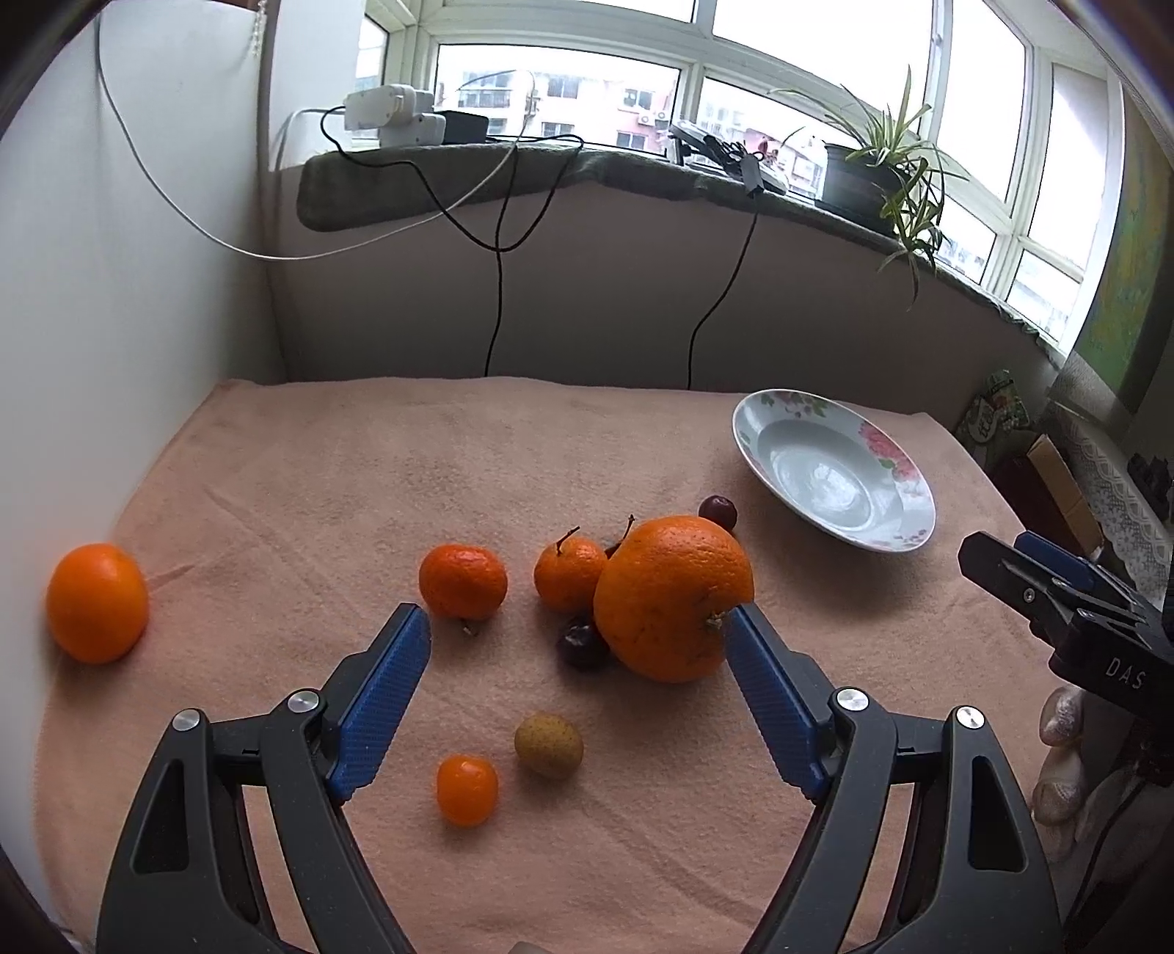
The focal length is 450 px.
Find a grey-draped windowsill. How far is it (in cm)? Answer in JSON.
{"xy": [340, 197], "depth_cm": 33.9}
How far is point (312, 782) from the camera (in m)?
0.050
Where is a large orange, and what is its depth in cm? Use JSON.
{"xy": [670, 581], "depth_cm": 16.7}
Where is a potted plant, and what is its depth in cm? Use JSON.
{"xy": [882, 183], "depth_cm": 37.6}
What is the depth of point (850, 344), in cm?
54.1
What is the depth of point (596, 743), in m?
0.168
